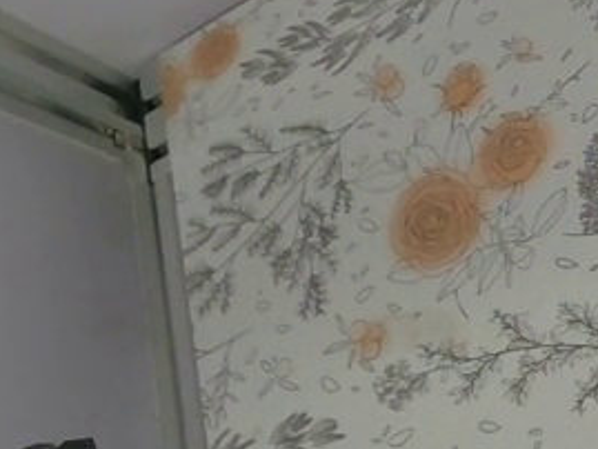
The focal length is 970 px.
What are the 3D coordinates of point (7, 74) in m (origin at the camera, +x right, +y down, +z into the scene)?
(-0.128, -0.070, 0.476)

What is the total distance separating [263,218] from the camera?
0.427m

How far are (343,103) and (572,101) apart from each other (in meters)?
0.107

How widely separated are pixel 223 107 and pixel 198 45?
42mm

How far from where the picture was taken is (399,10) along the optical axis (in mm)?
413

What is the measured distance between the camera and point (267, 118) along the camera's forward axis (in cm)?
44.2

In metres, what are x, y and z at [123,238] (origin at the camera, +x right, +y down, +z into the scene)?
(-0.081, 0.006, 0.503)

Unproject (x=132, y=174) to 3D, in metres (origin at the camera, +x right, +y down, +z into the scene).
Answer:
(-0.081, -0.026, 0.520)

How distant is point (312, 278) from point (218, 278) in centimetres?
5.0

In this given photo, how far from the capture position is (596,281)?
32.4 centimetres

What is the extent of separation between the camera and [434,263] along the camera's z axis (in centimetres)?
36.7

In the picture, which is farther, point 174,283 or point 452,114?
point 174,283

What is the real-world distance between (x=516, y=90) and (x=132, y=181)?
0.227 m

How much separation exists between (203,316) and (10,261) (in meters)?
0.084

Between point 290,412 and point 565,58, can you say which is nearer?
point 565,58

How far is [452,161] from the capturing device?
1.229 feet

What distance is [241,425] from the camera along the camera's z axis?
0.403 m

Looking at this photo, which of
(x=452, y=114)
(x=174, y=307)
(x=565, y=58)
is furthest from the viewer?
(x=174, y=307)

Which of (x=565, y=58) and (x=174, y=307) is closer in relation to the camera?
(x=565, y=58)

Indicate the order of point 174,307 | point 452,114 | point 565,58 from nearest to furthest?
point 565,58
point 452,114
point 174,307

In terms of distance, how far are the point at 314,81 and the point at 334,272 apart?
0.090 m

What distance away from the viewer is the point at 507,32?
375 mm

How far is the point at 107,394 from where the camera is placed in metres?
0.452
